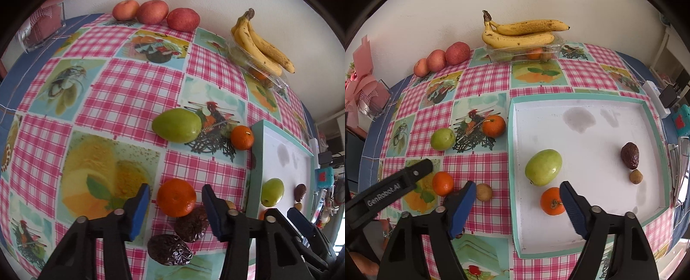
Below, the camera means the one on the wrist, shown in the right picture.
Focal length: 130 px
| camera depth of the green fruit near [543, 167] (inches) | 6 |
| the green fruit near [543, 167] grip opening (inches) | 2 |
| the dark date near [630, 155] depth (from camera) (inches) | 6 |
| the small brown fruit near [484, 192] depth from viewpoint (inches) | 6 |
